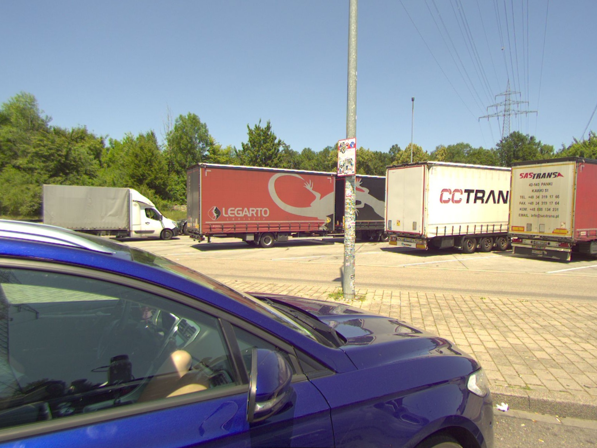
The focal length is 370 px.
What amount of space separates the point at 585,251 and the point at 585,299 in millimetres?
11796

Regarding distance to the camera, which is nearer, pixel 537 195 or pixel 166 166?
pixel 537 195

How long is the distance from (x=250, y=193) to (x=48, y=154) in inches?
1178

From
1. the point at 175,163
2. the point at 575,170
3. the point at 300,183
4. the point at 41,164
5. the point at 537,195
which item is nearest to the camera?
the point at 575,170

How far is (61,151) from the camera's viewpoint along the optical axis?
118 feet

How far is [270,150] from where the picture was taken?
4437cm

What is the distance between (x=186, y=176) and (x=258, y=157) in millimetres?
27611

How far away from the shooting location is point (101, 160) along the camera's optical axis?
43237 mm

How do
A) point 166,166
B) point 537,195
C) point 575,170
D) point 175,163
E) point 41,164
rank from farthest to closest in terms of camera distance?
point 166,166, point 175,163, point 41,164, point 537,195, point 575,170

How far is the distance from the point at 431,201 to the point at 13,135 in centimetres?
4616

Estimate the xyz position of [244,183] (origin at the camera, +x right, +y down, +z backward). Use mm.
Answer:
(-2718, -1967, -18395)

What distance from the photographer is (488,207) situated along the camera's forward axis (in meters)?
18.0

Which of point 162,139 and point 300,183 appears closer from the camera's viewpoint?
point 300,183

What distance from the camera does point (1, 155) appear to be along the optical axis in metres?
40.6

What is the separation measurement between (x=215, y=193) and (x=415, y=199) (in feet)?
30.3

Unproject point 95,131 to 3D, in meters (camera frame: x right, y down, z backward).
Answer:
(-27.45, -11.93, -49.96)

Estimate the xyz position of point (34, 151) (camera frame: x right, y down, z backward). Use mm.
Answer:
(-26256, -6938, -36782)

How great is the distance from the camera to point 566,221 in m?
14.0

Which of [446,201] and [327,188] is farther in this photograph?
[327,188]

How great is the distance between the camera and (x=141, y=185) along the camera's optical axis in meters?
32.9

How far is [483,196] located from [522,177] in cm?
224

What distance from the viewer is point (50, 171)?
36.7 metres

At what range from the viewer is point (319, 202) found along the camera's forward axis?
2072 cm
